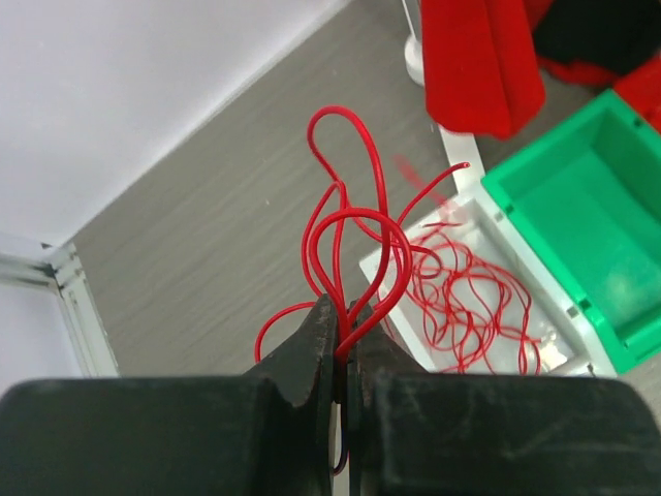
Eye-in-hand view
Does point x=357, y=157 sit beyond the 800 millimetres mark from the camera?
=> no
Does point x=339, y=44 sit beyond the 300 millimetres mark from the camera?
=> yes
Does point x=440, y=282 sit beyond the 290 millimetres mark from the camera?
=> yes
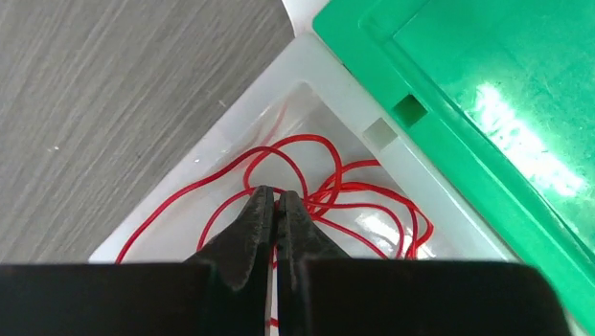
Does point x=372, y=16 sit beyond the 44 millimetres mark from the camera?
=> yes
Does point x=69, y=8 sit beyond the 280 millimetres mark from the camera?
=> no
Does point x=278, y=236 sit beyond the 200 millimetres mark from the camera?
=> no
